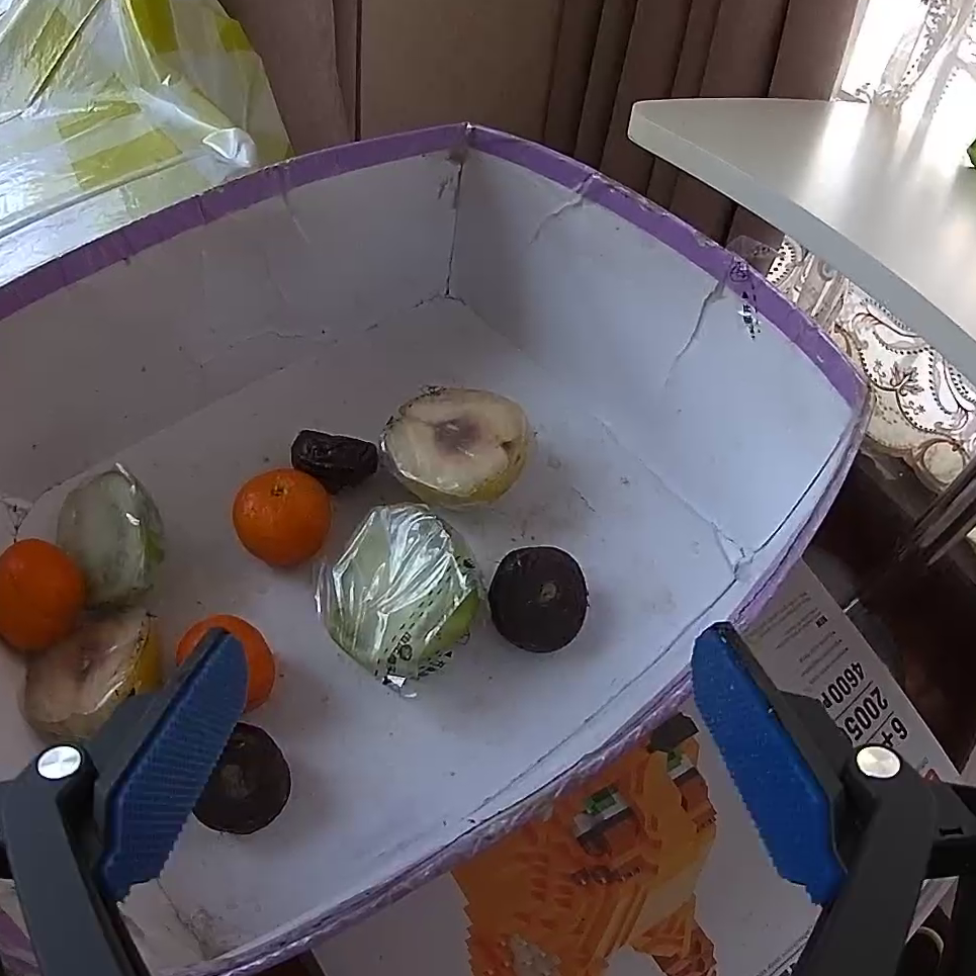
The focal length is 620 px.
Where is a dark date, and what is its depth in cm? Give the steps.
Position in the image: (334, 459)
Opposite edges: (289, 457), (376, 471)
Apparent size = √((376 - 289)² + (471 - 457)²) = 88 px
Real size ≈ 3.8 cm
Depth = focal length × real size / apparent size = 620 × 3.8 / 88 = 26.8 cm
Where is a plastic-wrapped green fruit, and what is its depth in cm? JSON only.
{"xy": [403, 599], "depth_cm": 21.3}
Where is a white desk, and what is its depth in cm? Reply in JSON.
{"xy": [923, 275], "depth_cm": 23.9}
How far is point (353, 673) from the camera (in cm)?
23.4
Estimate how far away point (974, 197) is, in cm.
38.9
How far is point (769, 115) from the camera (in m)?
0.363
